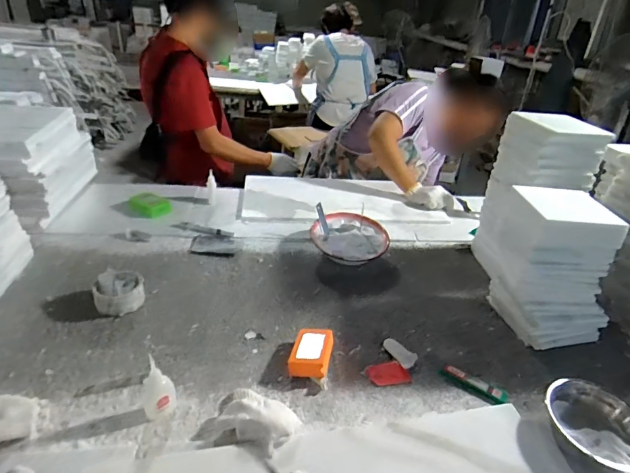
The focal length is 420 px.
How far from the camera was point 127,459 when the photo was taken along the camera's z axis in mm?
545

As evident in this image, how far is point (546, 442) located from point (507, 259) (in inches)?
13.88

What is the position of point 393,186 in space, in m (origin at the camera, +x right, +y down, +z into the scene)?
(0.276, -0.174, 1.435)

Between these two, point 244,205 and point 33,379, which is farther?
point 244,205

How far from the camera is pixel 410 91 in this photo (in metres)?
1.36

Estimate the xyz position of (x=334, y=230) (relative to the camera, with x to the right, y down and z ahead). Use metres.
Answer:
(0.053, -0.015, 1.076)

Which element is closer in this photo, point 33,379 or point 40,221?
point 33,379

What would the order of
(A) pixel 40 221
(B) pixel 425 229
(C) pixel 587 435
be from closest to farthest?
(C) pixel 587 435, (A) pixel 40 221, (B) pixel 425 229

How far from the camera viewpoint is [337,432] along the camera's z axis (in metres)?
0.58

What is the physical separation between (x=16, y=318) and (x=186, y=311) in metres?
0.29

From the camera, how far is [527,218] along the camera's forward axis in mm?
737

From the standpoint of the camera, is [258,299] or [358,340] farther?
[258,299]

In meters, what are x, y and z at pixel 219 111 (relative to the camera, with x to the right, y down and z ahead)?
(-0.334, -0.444, 1.500)

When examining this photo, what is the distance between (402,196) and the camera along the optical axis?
135.5 cm

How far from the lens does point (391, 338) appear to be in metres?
0.78

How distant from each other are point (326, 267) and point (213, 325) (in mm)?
310

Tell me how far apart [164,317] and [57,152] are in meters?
0.54

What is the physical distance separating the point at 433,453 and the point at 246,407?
0.26m

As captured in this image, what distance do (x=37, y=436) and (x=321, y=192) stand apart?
3.085 ft

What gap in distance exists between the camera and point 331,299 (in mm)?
880

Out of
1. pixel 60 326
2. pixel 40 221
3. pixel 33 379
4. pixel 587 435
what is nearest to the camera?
pixel 587 435

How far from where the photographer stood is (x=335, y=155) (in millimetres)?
1539

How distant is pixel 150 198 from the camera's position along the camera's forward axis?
3.644 ft
